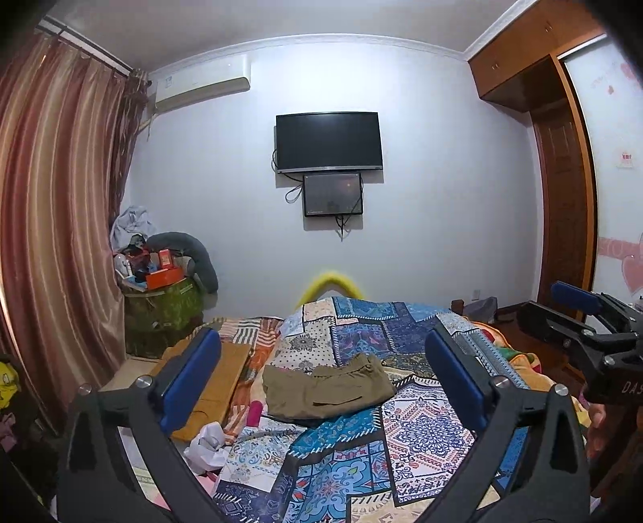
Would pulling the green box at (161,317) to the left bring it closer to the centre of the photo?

no

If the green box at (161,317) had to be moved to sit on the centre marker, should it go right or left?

right

